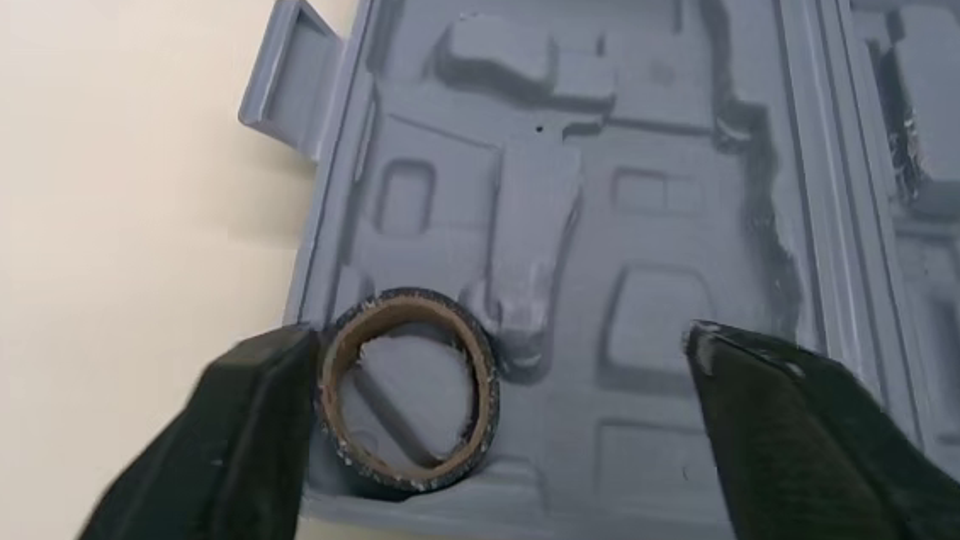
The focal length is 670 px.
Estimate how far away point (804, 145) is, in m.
0.165
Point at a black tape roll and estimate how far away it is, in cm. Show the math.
Position in the image: (379, 315)
Opposite edges: (407, 289), (407, 491)
Apparent span = 491 − 289 = 202 px
Actual span ≈ 4.4 cm
Distance from the camera = focal length × actual span ÷ apparent span = 670 × 4.4 ÷ 202 = 14.6 cm
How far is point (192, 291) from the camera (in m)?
0.170
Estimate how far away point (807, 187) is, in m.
0.159
